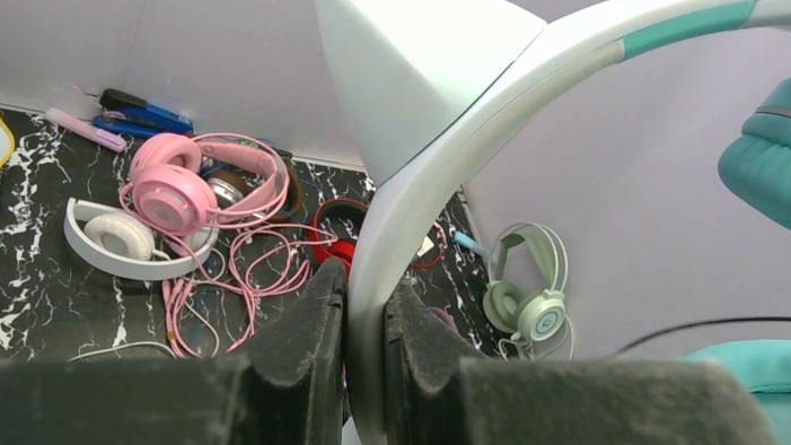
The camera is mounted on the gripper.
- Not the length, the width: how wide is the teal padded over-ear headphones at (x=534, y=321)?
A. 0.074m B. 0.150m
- B
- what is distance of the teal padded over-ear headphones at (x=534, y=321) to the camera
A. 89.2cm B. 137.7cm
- A
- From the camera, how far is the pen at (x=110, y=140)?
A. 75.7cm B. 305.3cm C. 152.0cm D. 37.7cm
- A
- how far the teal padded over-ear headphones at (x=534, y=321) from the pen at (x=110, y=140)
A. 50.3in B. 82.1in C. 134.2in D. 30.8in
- D
